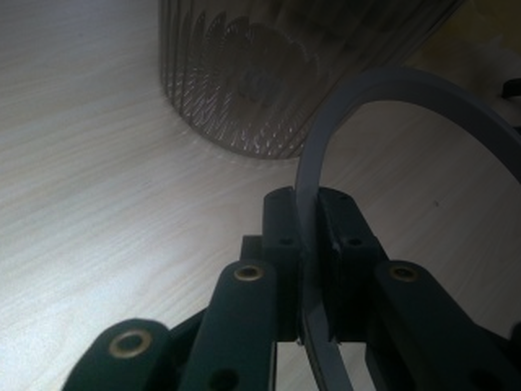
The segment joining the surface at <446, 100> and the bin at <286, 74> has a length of 8.7 cm.
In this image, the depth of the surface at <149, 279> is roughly 22.4 cm.
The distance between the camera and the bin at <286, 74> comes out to 20.2 cm.
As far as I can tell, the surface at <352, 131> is 33.9 cm from the camera.
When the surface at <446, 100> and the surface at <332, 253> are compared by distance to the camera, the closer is the surface at <332, 253>.
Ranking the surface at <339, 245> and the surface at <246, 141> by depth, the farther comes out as the surface at <246, 141>.
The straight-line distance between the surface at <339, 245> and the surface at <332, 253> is 0.3 cm.
